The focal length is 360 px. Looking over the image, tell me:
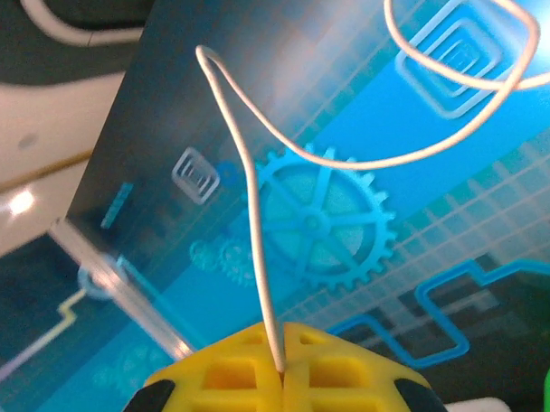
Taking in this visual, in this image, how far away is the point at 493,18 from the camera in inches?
15.53

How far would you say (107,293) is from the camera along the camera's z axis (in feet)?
3.158

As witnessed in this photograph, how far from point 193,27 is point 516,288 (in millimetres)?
643

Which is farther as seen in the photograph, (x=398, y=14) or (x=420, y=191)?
(x=420, y=191)

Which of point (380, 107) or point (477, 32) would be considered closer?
point (477, 32)

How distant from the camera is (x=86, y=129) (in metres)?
2.739

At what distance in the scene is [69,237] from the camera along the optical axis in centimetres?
96.7

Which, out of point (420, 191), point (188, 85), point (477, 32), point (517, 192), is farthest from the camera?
point (188, 85)

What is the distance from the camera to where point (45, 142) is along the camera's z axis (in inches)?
97.96

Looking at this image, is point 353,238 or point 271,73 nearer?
point 271,73

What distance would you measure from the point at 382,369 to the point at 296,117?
0.520 meters

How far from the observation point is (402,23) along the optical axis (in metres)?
0.437

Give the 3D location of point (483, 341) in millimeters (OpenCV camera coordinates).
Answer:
(349, 228, 581)

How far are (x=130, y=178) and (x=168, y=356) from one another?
1.668ft

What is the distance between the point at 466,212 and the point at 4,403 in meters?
0.950

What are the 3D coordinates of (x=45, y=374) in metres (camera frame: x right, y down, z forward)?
(-0.516, 0.380, 0.788)

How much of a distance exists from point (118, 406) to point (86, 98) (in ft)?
7.434

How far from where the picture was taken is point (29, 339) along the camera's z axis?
807 mm

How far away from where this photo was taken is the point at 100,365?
86.1 cm

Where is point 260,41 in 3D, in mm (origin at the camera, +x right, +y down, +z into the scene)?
(-22, -246, 529)

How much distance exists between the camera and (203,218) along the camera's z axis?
749mm

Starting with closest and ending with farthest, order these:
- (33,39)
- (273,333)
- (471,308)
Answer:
(273,333)
(471,308)
(33,39)

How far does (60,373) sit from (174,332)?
277mm
